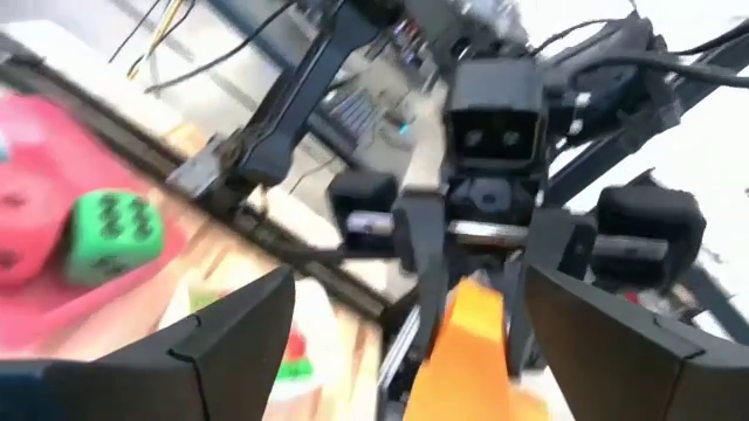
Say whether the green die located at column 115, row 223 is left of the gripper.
yes
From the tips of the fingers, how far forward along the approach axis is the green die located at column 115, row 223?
~0.269 meters
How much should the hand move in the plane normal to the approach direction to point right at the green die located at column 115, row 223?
left: 0.287 meters, down: 0.089 meters
